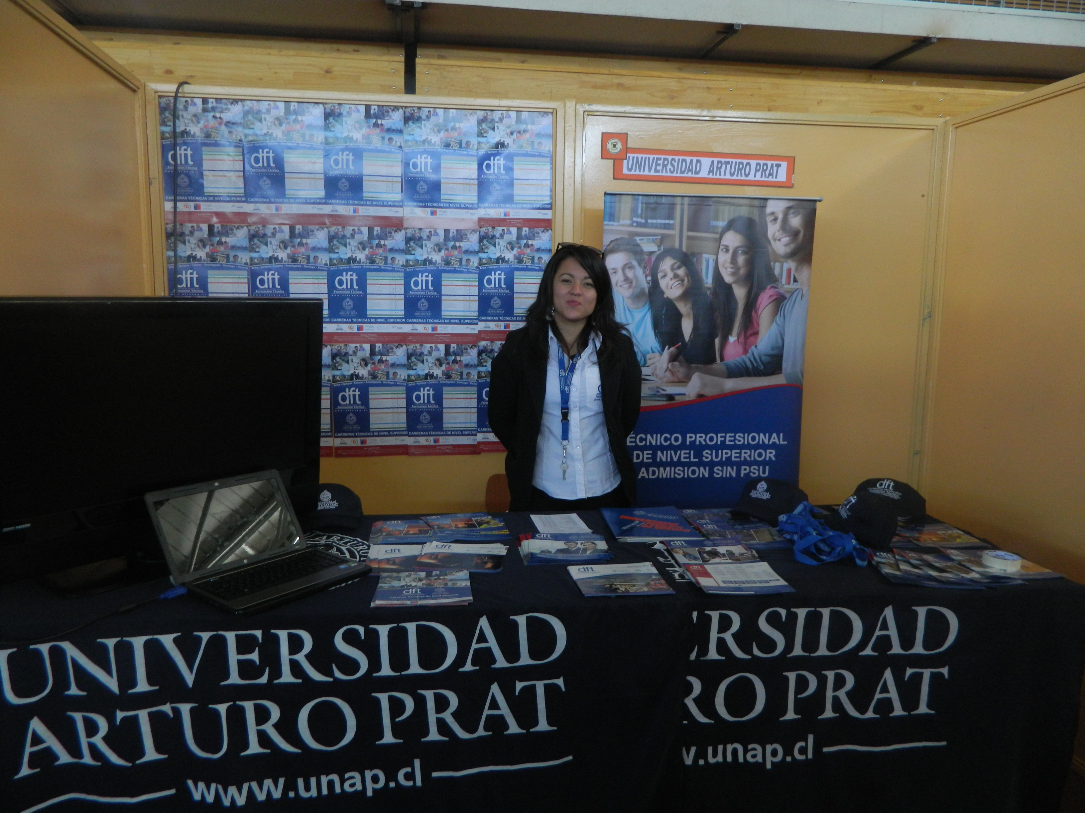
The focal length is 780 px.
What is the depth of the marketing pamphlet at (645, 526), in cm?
218.3
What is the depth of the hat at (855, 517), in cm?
217.8
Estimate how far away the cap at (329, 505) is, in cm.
219.2
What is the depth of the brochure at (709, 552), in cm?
203.5
